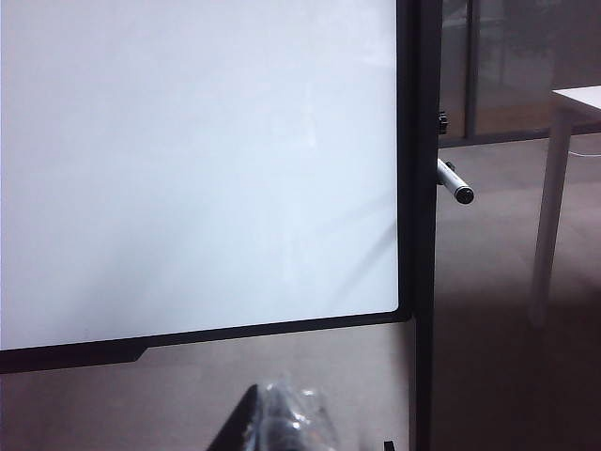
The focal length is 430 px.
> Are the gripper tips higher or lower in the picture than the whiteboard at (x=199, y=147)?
lower
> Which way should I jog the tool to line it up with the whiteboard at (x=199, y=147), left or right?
left
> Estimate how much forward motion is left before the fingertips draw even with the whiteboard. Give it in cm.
around 33.8 centimeters
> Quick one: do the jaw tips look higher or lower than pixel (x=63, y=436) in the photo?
higher
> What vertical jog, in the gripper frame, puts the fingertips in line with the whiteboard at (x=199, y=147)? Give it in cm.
7.6 centimeters down
